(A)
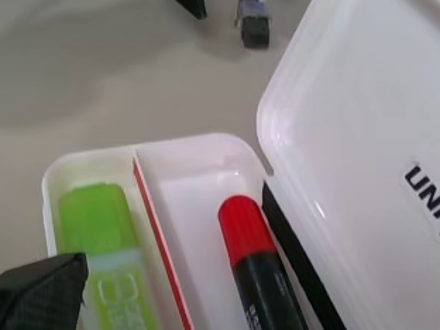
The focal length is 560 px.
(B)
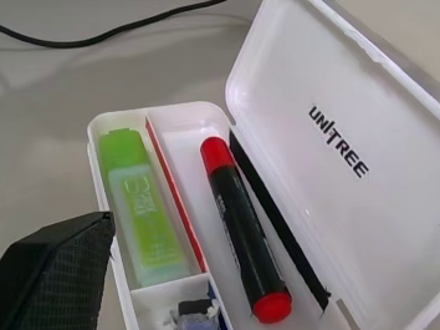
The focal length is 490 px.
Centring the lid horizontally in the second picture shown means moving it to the left.
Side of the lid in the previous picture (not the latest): left.
